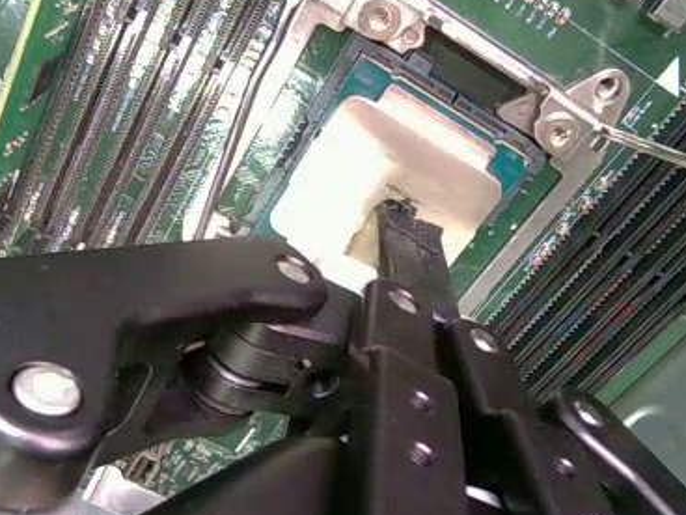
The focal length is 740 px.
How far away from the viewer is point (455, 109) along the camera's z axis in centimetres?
16.2

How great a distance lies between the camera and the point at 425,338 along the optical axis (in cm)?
11.7

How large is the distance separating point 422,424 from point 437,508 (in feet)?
0.048

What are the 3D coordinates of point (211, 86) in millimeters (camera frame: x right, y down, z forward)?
(-29, -37, 165)

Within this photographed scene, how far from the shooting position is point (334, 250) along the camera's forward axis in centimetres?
17.6

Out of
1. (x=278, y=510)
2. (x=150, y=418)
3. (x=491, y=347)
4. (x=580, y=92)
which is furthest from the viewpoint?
(x=580, y=92)

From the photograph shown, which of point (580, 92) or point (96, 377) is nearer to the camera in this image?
point (96, 377)

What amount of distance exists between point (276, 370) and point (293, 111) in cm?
7.4

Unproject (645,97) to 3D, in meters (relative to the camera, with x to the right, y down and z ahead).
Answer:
(0.066, -0.035, 0.163)

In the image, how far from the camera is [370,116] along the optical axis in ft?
0.522

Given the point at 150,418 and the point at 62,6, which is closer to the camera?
the point at 150,418

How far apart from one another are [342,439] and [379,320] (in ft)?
0.091

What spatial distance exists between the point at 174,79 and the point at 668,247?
12.2 cm

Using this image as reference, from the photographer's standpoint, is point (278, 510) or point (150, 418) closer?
point (278, 510)

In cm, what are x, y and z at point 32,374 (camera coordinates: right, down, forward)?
(-3.0, 1.1, 7.1)

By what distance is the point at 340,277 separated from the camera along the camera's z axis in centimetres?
14.0

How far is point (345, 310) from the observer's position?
126mm

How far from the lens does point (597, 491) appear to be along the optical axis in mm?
95

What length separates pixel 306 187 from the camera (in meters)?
0.169

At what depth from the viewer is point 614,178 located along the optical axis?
17.3 cm

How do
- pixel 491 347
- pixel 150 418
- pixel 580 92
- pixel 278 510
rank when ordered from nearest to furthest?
pixel 278 510 < pixel 150 418 < pixel 491 347 < pixel 580 92

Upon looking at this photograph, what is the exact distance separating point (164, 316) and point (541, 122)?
102 mm
